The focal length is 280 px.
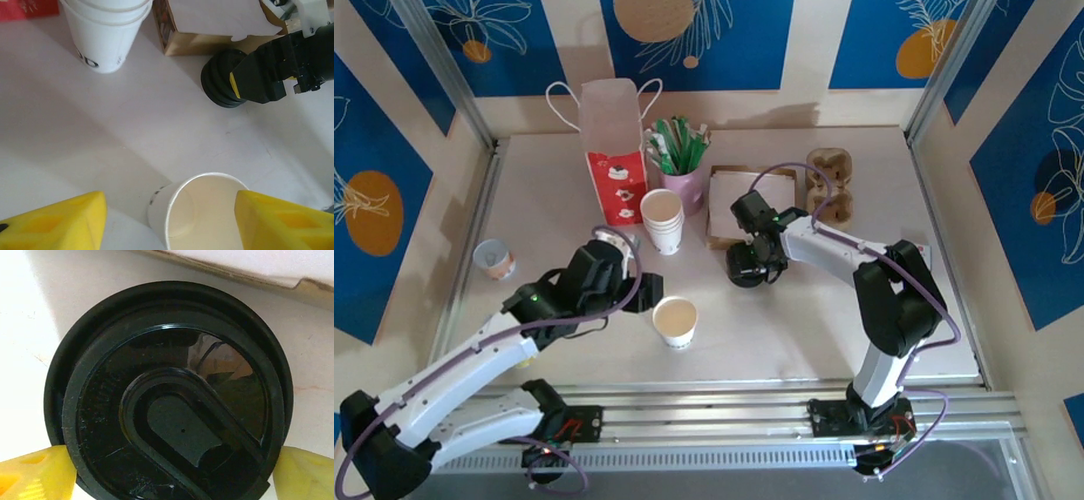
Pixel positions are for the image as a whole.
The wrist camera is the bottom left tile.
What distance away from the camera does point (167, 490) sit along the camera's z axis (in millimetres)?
96

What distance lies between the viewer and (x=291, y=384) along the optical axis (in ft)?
0.326

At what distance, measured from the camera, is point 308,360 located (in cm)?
12.2

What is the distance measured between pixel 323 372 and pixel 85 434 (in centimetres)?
10.3

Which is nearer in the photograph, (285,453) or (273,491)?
(285,453)

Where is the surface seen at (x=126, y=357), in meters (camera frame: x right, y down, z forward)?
(-0.012, -0.005, 0.083)

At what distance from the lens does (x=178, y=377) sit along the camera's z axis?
0.081m

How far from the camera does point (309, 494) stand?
7.3 cm

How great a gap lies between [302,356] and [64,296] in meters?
0.110

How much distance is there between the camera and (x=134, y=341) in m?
0.081

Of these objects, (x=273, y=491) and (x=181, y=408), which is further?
(x=273, y=491)

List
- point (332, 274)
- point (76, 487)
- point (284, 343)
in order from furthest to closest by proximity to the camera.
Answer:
point (76, 487) > point (284, 343) > point (332, 274)

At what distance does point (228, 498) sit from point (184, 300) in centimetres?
6.6

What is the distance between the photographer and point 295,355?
122mm

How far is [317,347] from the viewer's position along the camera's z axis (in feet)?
0.394

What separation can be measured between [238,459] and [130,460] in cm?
3.5

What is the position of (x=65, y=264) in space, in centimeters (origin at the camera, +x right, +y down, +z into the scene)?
(-4.5, -4.9, 12.3)

